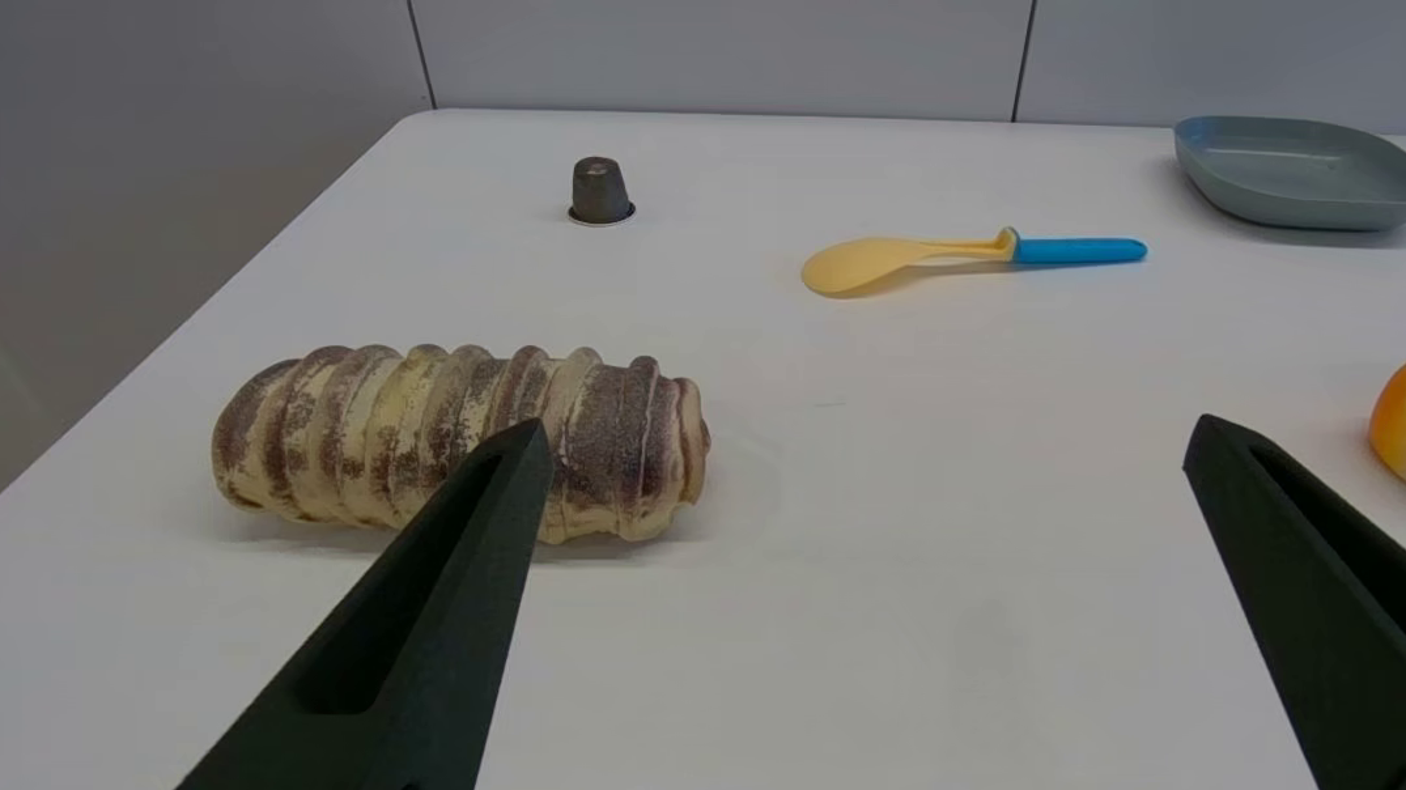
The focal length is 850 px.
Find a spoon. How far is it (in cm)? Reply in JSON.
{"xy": [853, 263], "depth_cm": 39.9}
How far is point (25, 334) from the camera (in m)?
0.686
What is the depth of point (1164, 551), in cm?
27.0
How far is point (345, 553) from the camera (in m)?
0.259
